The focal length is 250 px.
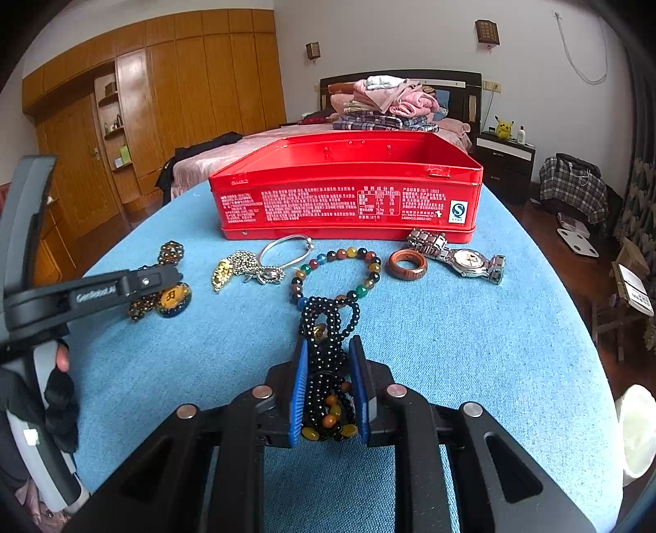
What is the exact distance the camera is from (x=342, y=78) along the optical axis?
225.6cm

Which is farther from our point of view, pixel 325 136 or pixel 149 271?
pixel 325 136

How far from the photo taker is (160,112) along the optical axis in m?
1.978

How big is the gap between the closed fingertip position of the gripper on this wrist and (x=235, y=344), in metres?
0.056

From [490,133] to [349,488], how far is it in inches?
89.40

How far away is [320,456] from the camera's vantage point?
8.7cm

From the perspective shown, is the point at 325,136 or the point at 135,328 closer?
the point at 135,328

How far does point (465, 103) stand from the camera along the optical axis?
1.546 m

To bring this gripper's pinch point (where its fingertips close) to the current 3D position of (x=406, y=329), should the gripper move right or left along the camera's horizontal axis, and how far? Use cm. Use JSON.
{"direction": "right", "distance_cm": 4.3}

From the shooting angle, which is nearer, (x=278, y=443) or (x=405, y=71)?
(x=278, y=443)

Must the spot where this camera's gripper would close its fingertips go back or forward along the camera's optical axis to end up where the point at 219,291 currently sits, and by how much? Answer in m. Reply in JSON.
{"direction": "forward", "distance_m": 0.051}

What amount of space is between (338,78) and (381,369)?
10.730 ft

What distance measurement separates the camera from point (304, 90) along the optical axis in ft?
8.937

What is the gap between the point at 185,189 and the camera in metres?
1.290

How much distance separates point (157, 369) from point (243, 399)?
0.097 m

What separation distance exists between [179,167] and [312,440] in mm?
1743

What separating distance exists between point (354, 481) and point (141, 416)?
118 millimetres

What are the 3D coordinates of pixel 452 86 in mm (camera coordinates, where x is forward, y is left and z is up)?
(1530, -1099, 1705)

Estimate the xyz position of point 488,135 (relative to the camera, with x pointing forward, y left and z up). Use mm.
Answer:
(1426, -1244, 1125)

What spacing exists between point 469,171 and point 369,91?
1.368m

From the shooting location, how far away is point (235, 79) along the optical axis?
2409 millimetres

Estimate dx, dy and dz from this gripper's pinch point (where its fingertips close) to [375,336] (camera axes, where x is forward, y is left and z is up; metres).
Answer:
(0.006, -0.025, 0.005)

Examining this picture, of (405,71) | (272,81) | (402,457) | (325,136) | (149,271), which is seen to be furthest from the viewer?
(272,81)

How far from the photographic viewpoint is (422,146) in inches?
13.12

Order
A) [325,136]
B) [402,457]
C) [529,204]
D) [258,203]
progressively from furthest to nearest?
[529,204] → [325,136] → [258,203] → [402,457]

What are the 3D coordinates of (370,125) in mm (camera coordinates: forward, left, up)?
(1236, -239, 884)

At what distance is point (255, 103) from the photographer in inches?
110.44
